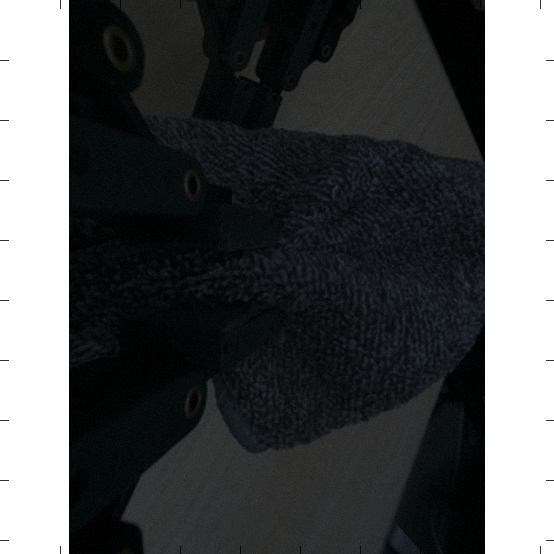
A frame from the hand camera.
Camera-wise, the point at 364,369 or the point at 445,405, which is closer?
The point at 364,369

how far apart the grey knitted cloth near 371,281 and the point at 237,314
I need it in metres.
0.038 meters

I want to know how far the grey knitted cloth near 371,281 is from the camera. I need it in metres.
0.101 meters

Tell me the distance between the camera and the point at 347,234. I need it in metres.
0.108 meters

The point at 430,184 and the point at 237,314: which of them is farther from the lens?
The point at 430,184

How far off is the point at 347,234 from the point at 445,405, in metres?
1.903 meters

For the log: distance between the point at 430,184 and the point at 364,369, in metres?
0.059 meters

